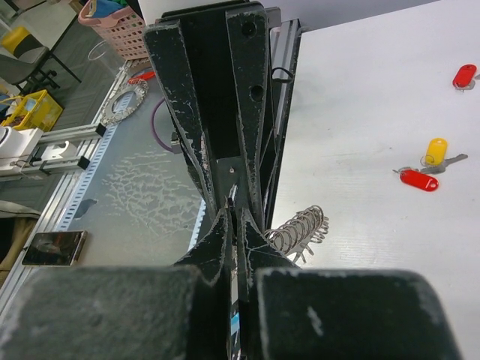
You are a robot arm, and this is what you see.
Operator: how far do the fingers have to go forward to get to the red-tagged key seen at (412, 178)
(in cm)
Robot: 18.1 centimetres
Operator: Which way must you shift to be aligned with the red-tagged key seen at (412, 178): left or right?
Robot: right
